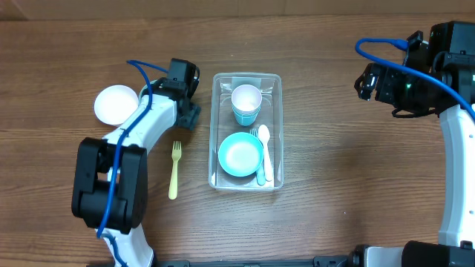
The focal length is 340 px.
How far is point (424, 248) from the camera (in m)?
0.441
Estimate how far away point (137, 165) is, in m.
0.469
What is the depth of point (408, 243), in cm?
48.4
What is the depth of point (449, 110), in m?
0.450
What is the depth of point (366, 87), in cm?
62.2
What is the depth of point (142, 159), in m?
0.477
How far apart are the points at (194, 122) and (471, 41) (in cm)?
59.9
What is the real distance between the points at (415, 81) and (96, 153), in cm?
51.6
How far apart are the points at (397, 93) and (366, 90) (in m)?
0.054
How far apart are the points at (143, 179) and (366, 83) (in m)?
0.425
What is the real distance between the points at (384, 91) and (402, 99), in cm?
3.3
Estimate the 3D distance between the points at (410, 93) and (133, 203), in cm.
47.4
